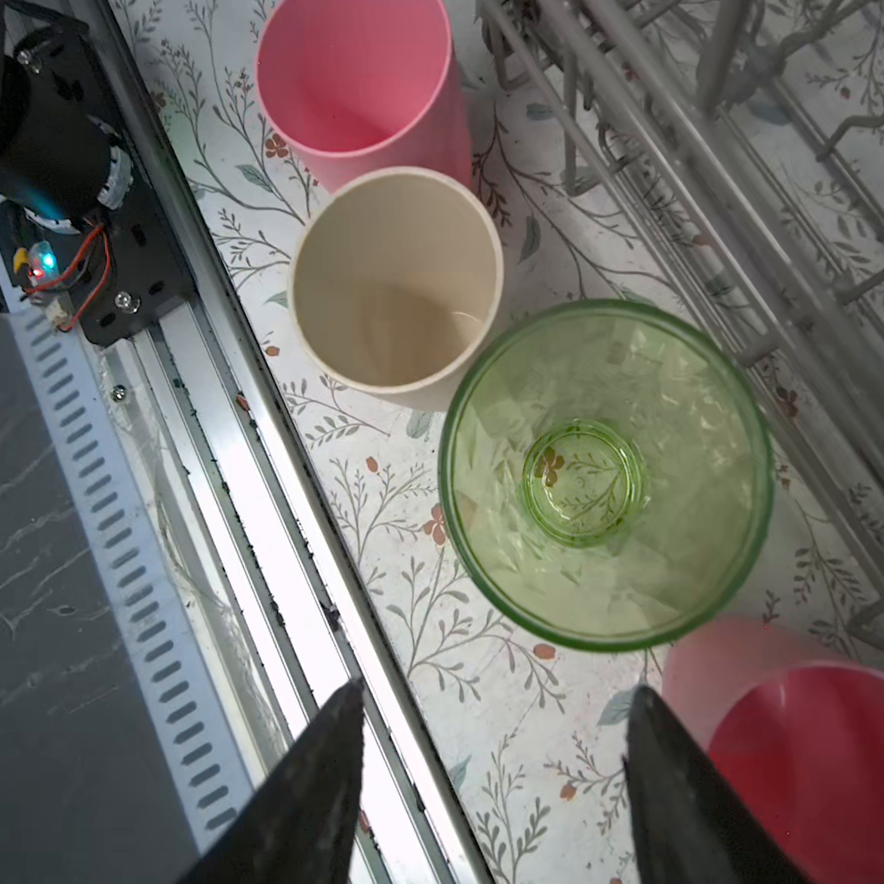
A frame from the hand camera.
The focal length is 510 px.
[request] In the camera image, which side of the beige cup located at column 398, row 254, right or left, is the one nearer the gripper?
[reply] Right.
[request] If the photo were rotated 90 degrees clockwise, which would be further right: the beige cup located at column 398, row 254 or the pink cup located at column 358, row 72?
[reply] The pink cup.
